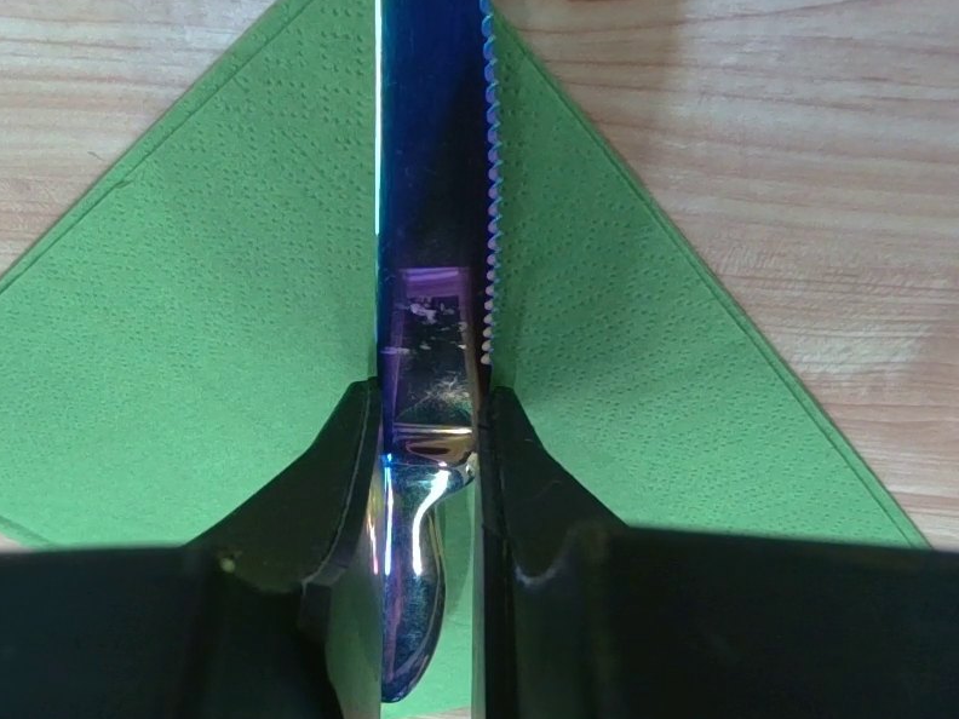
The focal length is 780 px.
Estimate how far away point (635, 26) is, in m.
0.101
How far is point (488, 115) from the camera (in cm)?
10.8
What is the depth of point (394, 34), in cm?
10.1
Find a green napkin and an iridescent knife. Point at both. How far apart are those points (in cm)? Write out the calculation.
Green napkin: at (137, 377), depth ≈ 16.8 cm
Iridescent knife: at (438, 137), depth ≈ 11.0 cm
Gap across the image ≈ 7.5 cm
Depth gap = 16.8 - 11.0 = 5.8 cm
Distance = sqrt(gap across the image^2 + depth gap^2) = sqrt(7.5^2 + 5.8^2) = 9.5 cm
